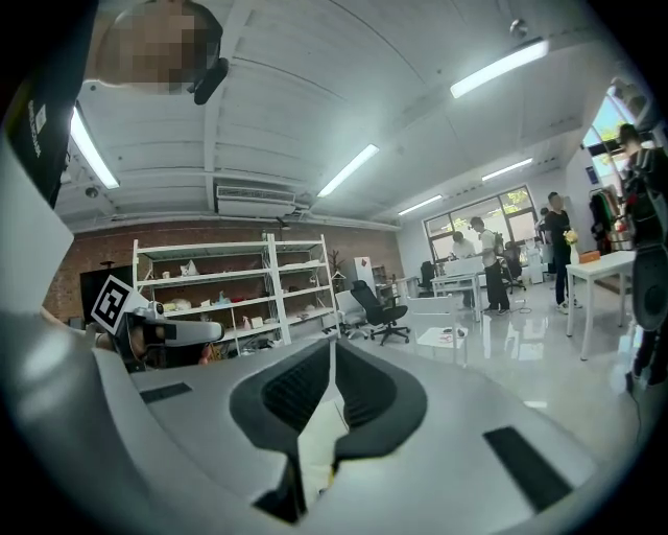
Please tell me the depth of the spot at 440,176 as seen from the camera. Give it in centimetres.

265.0 centimetres

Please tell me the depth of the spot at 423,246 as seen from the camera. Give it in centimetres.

485.2 centimetres

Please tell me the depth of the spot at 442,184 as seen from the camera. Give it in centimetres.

277.5 centimetres

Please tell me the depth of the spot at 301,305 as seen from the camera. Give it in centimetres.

301.5 centimetres

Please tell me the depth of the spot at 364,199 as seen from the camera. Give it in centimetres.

346.0 centimetres

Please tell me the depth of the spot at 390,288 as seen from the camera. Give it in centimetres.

427.0 centimetres

